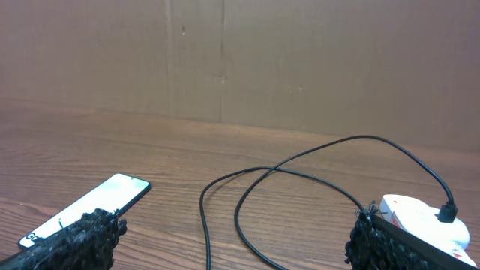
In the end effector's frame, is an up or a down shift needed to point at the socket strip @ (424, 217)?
down
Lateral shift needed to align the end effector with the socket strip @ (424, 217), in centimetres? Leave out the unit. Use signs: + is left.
-21.7
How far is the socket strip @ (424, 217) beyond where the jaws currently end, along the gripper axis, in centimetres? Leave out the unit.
14.6
